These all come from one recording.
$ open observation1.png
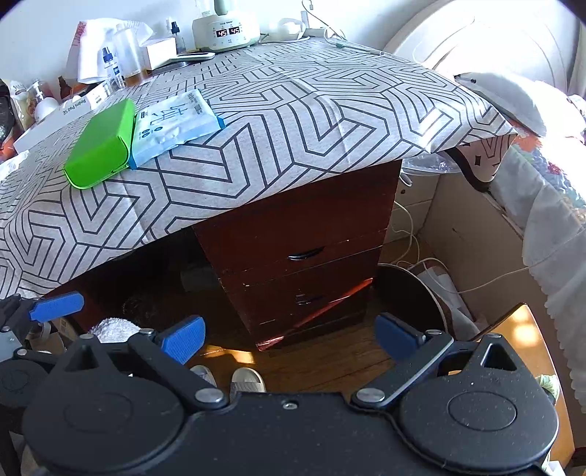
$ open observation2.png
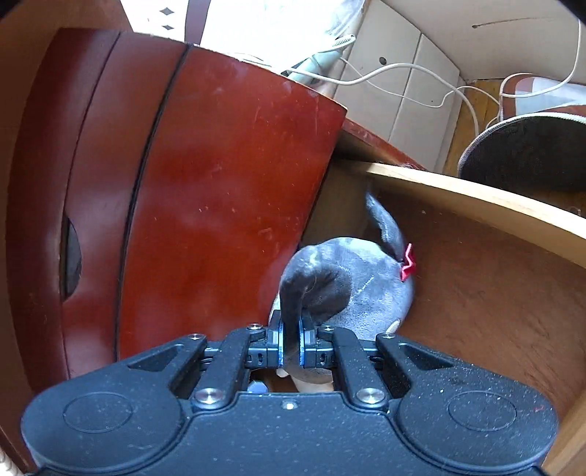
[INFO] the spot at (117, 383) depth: 6cm
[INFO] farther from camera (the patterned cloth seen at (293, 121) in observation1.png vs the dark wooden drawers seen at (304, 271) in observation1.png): the dark wooden drawers
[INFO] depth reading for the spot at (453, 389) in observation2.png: 6cm
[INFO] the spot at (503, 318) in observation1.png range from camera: 41cm
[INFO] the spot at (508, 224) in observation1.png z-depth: 62cm
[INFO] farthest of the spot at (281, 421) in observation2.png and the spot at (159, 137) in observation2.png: the spot at (159, 137) in observation2.png
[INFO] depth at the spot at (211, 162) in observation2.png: 17cm
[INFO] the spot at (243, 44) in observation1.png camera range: 51cm
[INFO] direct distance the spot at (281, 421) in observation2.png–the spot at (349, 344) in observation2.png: 4cm
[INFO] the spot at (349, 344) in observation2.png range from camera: 9cm
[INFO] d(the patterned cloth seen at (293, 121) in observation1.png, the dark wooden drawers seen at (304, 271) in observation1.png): 39cm
